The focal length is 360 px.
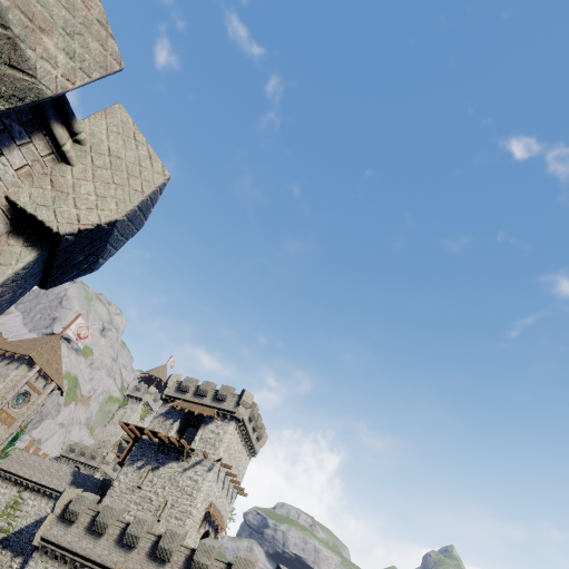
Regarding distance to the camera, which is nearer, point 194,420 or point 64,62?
point 64,62

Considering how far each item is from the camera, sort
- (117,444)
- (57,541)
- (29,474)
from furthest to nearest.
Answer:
1. (117,444)
2. (29,474)
3. (57,541)

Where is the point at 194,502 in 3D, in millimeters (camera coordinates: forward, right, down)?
(35309, -8768, 20979)

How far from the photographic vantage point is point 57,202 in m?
3.87

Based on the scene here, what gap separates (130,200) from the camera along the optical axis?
14.5 ft

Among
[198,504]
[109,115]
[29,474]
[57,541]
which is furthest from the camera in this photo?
[29,474]

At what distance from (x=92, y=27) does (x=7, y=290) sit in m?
2.87

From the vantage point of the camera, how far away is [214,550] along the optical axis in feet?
88.1

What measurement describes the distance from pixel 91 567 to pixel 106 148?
1367 inches

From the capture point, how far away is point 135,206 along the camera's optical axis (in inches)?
175

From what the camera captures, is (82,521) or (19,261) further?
(82,521)

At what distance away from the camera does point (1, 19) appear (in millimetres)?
2933

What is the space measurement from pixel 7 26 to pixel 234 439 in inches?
1704

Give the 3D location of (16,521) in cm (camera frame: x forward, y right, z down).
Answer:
(4382, -3190, 2800)

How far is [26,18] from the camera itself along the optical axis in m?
3.08

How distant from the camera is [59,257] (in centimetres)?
413

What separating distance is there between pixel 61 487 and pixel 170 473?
1860 cm

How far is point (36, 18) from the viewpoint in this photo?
3.15 meters

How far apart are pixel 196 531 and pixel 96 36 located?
41833 millimetres

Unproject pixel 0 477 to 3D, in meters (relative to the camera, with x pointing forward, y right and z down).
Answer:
(47.97, -37.07, 24.95)

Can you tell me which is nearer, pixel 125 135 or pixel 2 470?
pixel 125 135

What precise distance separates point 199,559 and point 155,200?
3026cm

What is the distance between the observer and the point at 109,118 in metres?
4.80
